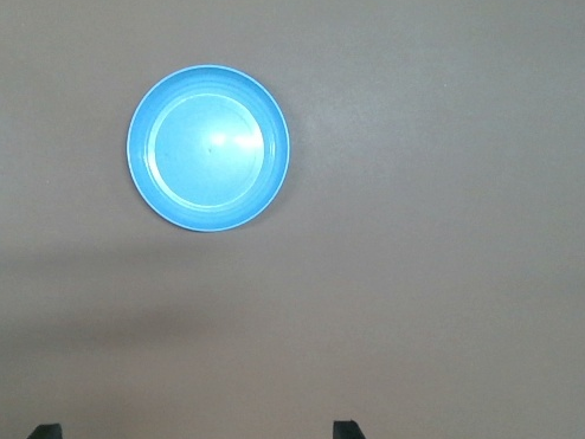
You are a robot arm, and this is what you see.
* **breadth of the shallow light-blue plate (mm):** 197
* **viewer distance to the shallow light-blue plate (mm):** 564
